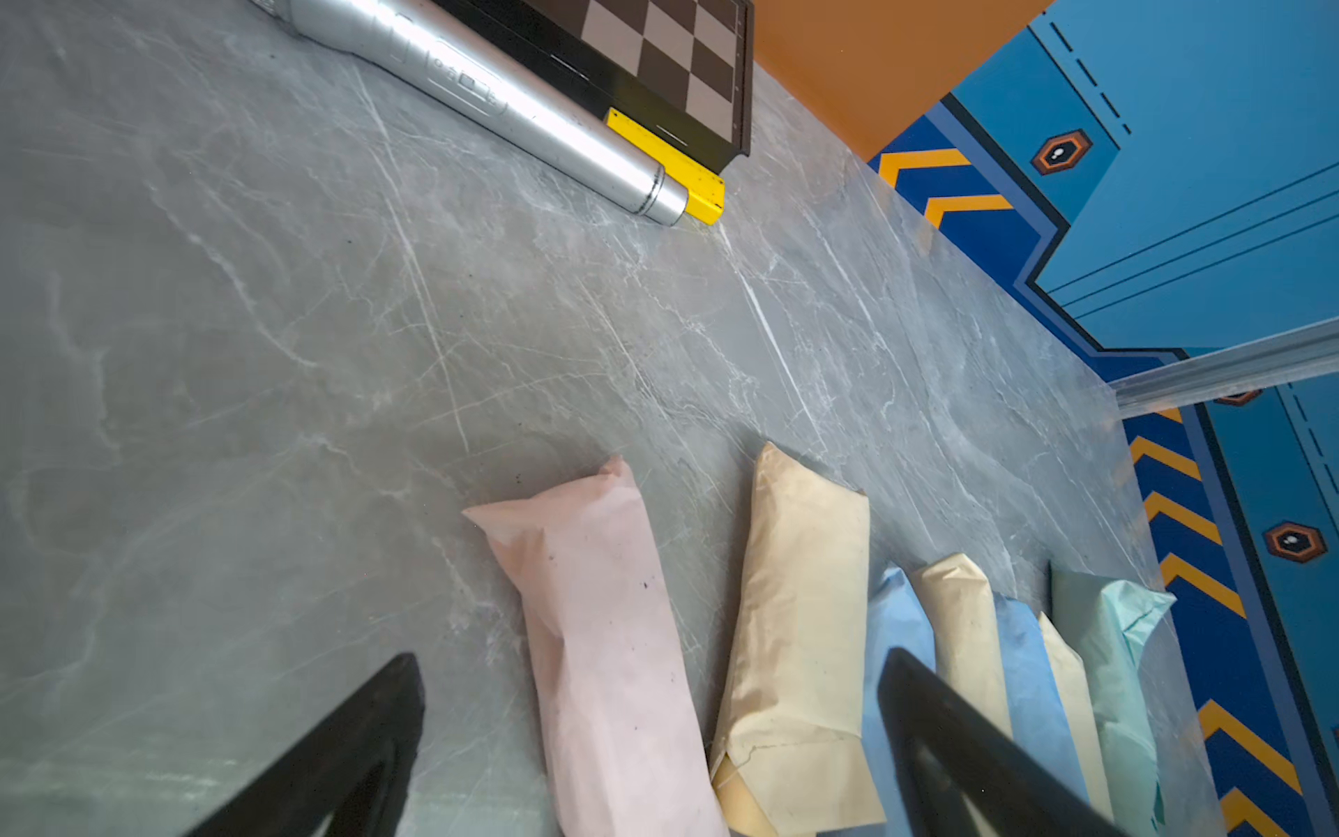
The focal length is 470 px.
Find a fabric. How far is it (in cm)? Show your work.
Location: (574, 545)
Edge pixels: (536, 687), (679, 644)
Span in the image = sqrt((679 - 536)^2 + (687 - 644)^2) = 149 px
Physical span ≈ 5.7 cm
Depth = focal length * physical span / span in the image = 470 * 5.7 / 149 = 18.0 cm
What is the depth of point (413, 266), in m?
0.217
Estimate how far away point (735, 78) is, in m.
0.334
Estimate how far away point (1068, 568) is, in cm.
46.7
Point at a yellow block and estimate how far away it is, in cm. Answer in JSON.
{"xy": [704, 184], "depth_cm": 31.8}
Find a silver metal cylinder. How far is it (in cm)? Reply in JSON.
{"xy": [406, 36], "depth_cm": 21.2}
